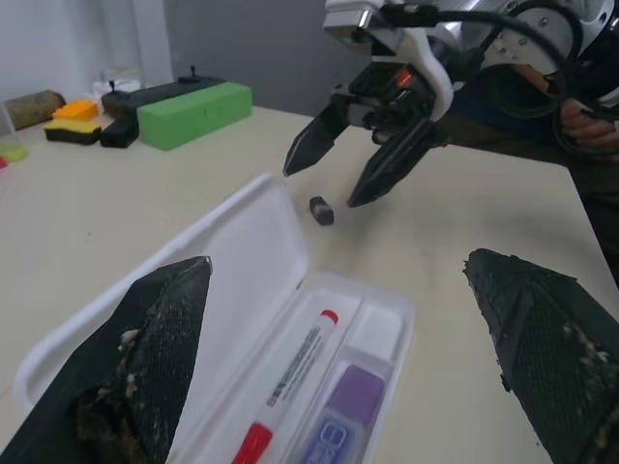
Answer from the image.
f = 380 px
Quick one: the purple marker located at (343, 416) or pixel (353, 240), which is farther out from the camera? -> Pixel (353, 240).
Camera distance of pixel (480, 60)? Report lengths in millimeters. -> ~262 millimeters.
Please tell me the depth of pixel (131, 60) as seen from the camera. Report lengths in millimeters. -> ~669 millimeters.
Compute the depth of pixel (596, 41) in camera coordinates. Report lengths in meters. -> ~0.253 meters.
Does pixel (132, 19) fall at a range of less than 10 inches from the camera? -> No.
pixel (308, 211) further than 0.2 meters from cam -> Yes.
